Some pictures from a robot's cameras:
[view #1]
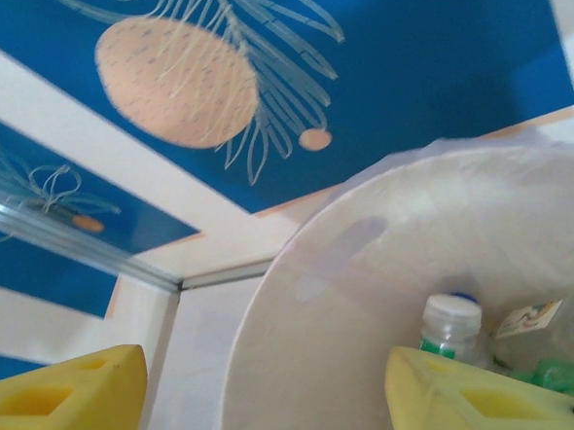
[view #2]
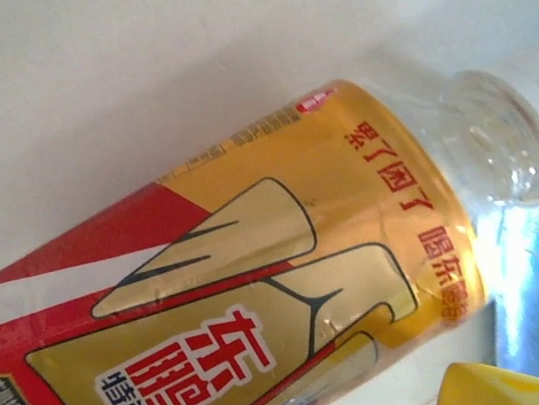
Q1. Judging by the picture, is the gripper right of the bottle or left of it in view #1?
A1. Left

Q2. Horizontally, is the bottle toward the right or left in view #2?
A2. Left

